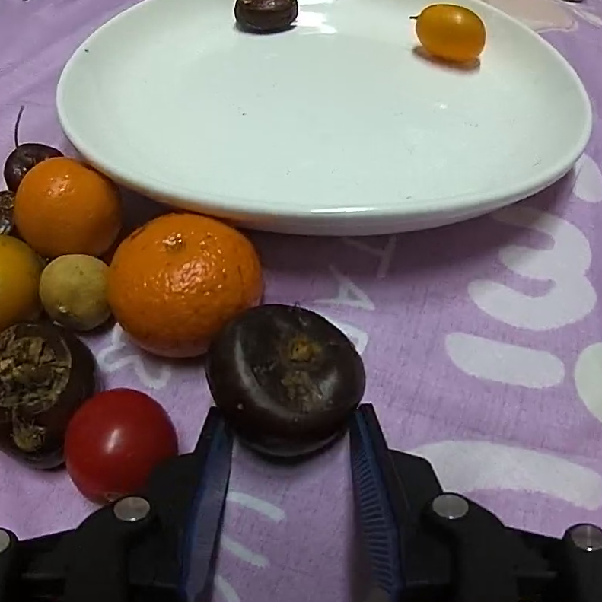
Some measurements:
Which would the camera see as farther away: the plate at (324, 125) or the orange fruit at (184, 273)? the plate
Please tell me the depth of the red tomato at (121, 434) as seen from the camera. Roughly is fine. ~10 cm
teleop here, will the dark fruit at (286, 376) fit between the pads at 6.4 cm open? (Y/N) Y
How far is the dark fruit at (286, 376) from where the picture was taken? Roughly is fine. ~11 cm
